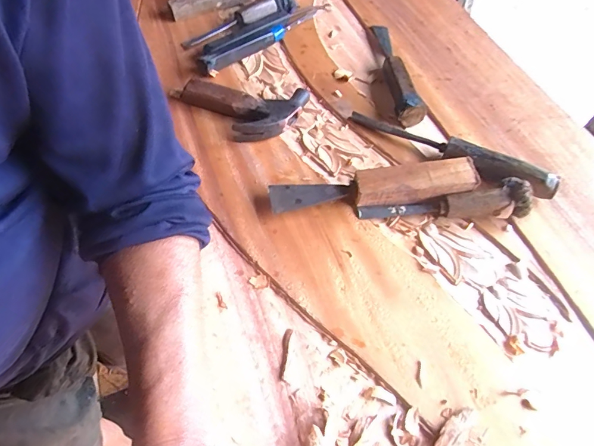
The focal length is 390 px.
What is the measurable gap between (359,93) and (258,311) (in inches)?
13.11

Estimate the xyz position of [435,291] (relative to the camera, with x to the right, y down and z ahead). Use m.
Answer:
(0.137, 0.068, 0.383)

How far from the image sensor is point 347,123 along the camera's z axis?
0.50m

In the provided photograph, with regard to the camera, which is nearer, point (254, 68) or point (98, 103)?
point (98, 103)

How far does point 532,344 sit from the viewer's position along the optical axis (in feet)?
1.19

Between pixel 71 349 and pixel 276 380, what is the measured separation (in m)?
0.27

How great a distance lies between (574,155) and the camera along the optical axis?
1.614ft

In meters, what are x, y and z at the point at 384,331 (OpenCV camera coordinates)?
(0.081, 0.100, 0.358)

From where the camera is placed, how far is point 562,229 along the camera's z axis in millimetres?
431

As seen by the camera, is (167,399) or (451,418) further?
(451,418)

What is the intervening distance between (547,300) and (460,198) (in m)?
0.13

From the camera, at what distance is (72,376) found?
48.7 centimetres

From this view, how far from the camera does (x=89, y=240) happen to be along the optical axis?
0.30 m

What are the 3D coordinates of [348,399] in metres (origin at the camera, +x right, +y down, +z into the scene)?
(0.043, 0.149, 0.328)

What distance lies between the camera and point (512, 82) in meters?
0.56

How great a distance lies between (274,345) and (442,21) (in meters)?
0.59

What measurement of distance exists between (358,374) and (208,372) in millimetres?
130

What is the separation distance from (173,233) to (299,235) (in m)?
0.14

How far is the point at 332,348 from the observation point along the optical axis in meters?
0.35

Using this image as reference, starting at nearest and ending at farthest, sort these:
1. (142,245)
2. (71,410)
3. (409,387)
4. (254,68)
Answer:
(142,245), (409,387), (254,68), (71,410)

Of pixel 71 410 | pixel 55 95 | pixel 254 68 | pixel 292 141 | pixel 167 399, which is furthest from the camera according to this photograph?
pixel 71 410

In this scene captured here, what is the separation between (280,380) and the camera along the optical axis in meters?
0.33

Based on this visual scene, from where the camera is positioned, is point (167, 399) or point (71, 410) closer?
point (167, 399)
